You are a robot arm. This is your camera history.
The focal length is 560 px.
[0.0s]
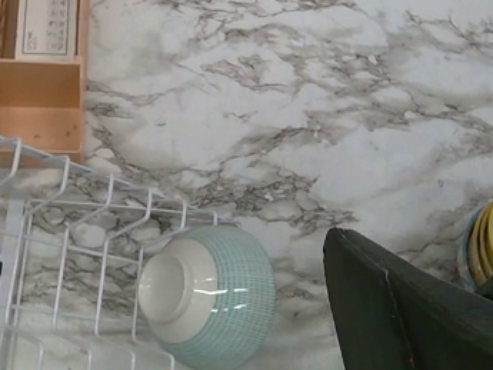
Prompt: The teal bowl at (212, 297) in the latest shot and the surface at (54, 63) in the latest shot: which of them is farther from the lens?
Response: the surface at (54, 63) in the latest shot

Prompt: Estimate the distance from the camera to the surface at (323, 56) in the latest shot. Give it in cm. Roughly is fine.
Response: 62 centimeters

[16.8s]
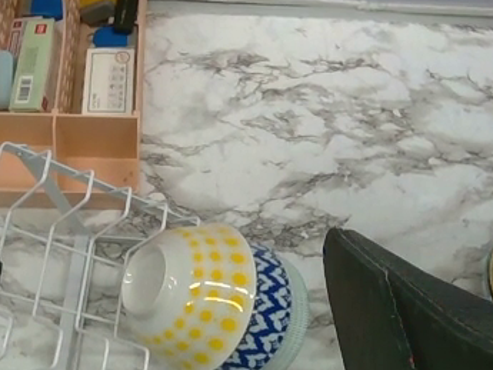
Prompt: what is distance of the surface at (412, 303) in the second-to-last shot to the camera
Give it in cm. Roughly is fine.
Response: 10 centimeters

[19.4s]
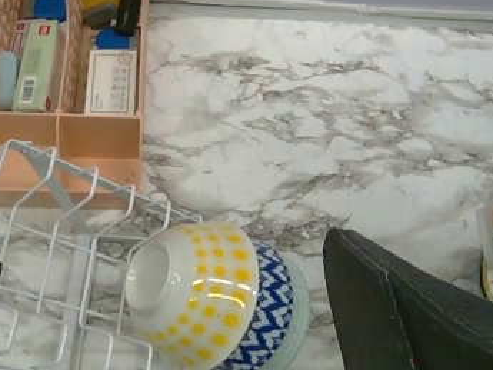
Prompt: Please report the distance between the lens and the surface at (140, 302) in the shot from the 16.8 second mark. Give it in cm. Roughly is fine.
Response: 39 centimeters

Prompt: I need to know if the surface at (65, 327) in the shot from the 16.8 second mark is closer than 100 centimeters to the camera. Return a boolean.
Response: true

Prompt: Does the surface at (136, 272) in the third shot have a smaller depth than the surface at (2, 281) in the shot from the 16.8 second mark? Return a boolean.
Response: true

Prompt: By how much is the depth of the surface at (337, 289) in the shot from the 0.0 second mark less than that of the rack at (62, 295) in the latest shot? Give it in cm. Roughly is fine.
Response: 41 centimeters

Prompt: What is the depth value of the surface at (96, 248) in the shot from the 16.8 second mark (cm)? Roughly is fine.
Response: 57 centimeters

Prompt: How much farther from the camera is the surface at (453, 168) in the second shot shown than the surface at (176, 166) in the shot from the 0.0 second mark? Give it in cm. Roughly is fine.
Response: 14 centimeters

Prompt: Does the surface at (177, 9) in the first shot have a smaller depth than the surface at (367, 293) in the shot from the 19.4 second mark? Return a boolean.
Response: false

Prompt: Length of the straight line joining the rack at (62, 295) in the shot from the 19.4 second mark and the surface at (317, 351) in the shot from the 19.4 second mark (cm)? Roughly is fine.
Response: 26 centimeters

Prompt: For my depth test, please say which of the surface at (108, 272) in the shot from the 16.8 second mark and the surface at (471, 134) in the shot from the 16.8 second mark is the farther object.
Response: the surface at (471, 134) in the shot from the 16.8 second mark

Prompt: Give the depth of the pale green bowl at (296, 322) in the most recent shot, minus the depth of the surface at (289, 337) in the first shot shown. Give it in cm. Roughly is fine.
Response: -7 centimeters

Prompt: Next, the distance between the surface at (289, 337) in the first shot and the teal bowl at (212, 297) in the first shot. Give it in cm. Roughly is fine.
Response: 16 centimeters

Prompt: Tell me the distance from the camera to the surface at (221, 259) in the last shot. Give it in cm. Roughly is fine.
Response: 40 centimeters

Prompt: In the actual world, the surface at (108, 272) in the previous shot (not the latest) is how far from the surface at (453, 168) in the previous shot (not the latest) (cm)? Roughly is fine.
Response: 41 centimeters

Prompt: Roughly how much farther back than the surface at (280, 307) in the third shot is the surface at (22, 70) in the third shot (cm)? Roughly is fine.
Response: 14 centimeters

